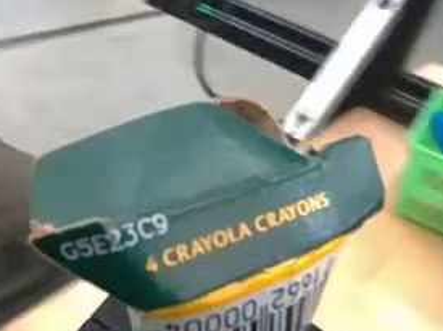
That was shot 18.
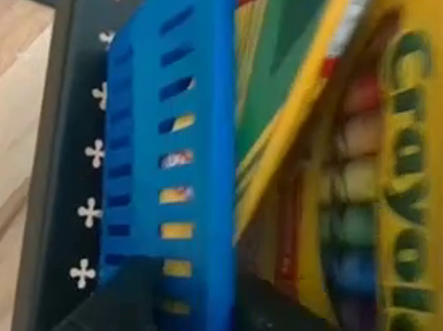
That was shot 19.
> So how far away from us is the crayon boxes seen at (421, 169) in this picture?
Roughly 80 mm.
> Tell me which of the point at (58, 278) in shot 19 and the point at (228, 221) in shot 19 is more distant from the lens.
The point at (58, 278) in shot 19.
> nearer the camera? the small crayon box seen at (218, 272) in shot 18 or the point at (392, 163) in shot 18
The small crayon box seen at (218, 272) in shot 18.
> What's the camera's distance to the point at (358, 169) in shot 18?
Roughly 65 mm.
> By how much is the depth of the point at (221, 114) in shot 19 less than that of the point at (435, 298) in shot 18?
222 mm.
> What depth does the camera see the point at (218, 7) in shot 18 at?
Roughly 603 mm.
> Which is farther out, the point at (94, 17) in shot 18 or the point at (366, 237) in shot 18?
The point at (94, 17) in shot 18.
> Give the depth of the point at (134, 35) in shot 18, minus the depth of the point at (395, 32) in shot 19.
2494 mm.
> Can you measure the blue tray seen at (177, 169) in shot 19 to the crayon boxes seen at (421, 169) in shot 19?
Roughly 44 mm.
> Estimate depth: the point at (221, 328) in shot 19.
Roughly 89 mm.
